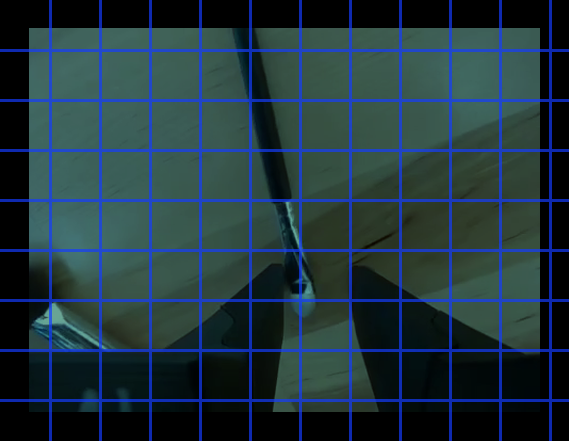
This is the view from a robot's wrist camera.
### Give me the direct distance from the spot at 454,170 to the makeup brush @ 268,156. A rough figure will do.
It's about 0.05 meters.

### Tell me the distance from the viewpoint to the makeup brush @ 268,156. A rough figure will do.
Roughly 0.09 meters.

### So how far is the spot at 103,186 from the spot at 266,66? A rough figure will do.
roughly 0.06 meters

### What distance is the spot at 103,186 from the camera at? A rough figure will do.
Around 0.10 meters.

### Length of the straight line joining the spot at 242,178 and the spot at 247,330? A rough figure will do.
0.05 meters or so.

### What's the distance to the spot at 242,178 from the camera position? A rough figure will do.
About 0.10 meters from the camera.

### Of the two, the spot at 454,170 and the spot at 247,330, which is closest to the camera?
The spot at 247,330 is closer to the camera.

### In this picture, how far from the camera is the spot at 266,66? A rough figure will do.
It's about 0.09 meters away.

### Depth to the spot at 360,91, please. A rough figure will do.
0.09 meters from the camera.

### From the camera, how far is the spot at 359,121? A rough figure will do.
0.09 meters, roughly.

